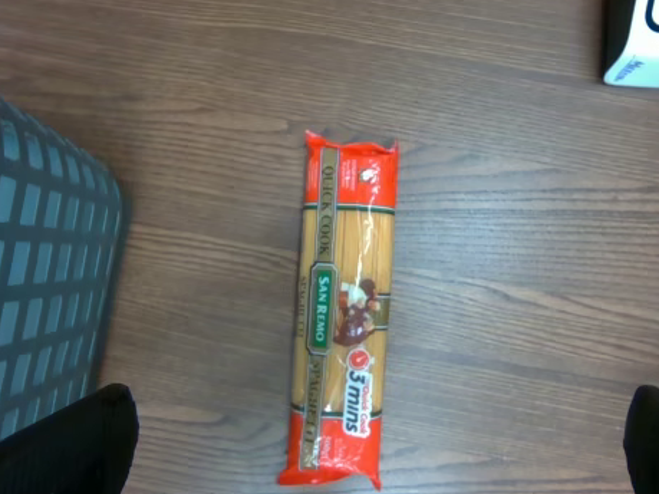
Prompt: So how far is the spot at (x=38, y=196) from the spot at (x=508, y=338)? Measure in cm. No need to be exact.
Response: ~39 centimetres

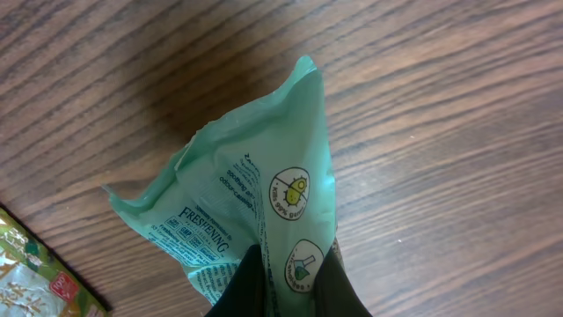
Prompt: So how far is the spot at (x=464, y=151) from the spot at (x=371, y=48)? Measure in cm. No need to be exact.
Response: ~8 centimetres

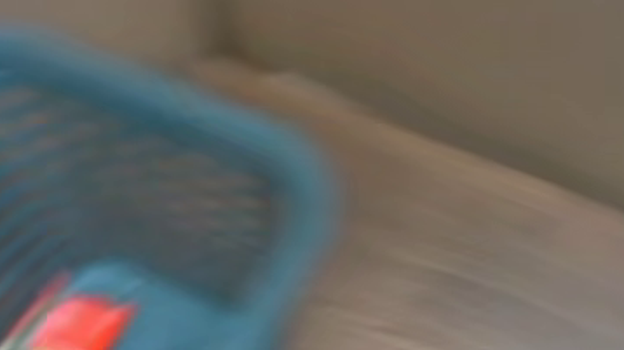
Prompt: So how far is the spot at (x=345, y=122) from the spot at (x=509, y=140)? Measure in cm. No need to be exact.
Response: ~21 centimetres

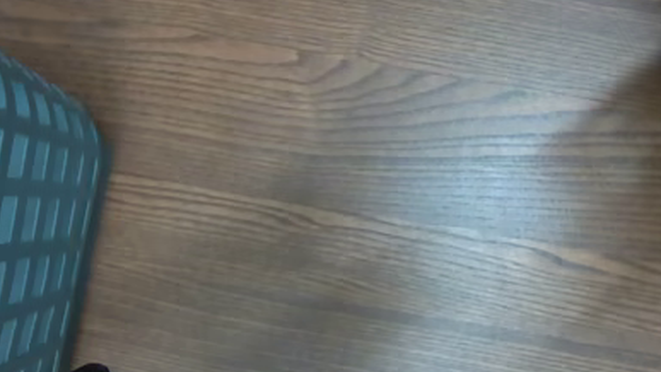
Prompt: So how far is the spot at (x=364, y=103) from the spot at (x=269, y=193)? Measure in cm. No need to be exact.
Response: ~11 centimetres

